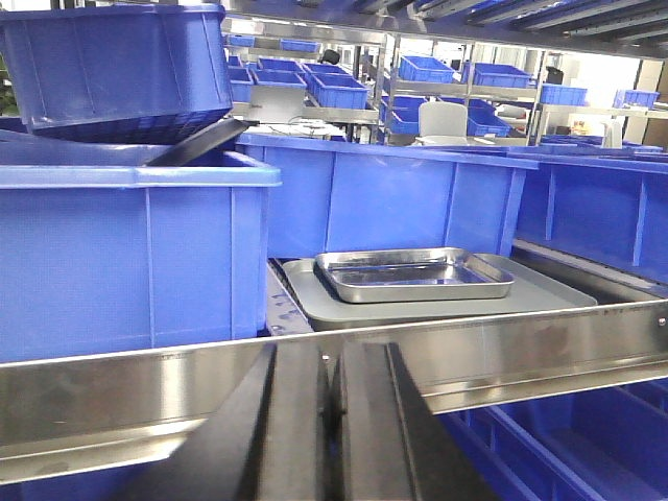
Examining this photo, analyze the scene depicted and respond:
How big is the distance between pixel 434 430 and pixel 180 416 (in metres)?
0.39

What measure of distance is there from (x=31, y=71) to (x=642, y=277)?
97.5cm

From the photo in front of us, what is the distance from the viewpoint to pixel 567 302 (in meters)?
0.67

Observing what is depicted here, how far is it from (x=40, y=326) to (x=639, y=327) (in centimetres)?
61.5

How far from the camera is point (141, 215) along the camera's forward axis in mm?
414

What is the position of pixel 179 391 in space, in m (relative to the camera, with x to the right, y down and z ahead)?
(-0.118, 0.136, 0.426)

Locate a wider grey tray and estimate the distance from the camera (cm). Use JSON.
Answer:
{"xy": [543, 293], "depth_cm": 68.3}

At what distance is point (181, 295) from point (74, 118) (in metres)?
0.56

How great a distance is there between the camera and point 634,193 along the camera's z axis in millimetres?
741

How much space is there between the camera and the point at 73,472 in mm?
399

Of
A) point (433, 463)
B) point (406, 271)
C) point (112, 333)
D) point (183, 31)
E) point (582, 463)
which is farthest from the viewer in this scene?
point (582, 463)

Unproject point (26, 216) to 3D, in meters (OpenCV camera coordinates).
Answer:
(-0.219, -0.008, 0.385)

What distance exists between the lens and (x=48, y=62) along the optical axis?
2.751ft

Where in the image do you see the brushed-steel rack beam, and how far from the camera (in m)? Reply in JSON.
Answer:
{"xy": [501, 354], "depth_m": 0.536}

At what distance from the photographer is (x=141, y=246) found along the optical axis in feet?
1.38

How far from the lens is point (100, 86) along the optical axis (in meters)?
0.87

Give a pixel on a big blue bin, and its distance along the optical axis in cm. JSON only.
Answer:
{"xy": [124, 261], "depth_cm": 41.9}

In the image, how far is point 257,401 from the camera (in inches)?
3.67

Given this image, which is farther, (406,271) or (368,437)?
(406,271)
